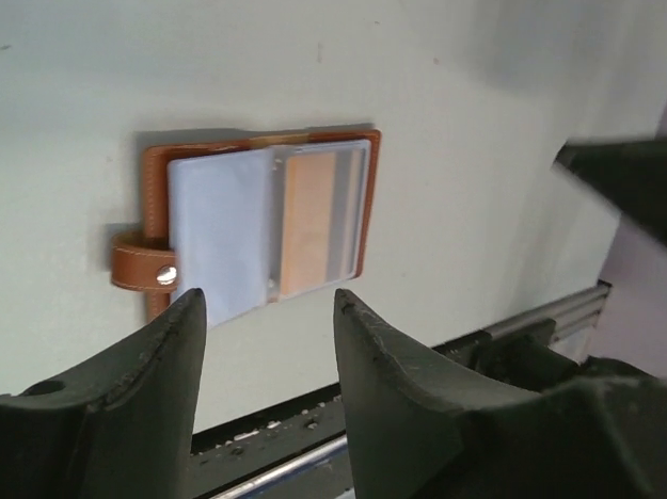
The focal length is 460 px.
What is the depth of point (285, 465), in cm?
36.3
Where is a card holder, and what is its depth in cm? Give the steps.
Pixel: (256, 203)
Edge pixels: (243, 139), (250, 309)
Size in pixels = √((250 - 243)² + (309 - 139)²) = 170 px
Real size ≈ 9.7 cm
Distance = focal length · real size / size in pixels = 460 · 9.7 / 170 = 26.2 cm
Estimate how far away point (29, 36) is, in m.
0.170
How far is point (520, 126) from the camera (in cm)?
40.5
